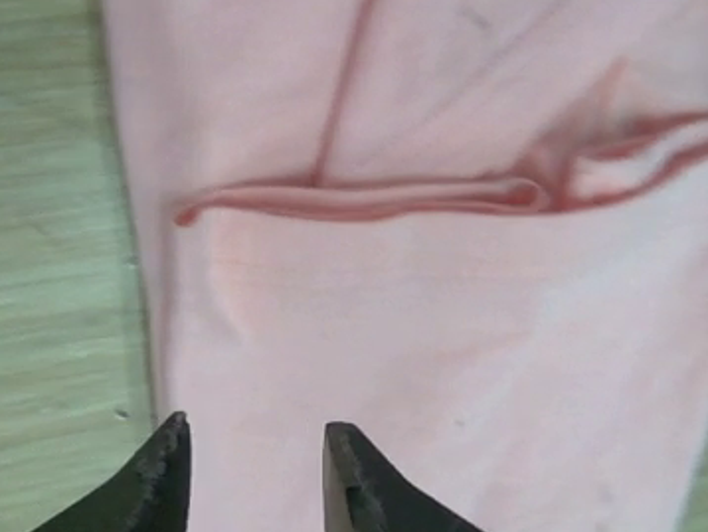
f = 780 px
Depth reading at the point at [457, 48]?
21.7 centimeters
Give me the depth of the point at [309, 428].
26.6 centimeters
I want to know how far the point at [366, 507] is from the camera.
9.5 centimeters
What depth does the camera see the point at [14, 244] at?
20.8 centimeters
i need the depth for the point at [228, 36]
20.4 centimeters
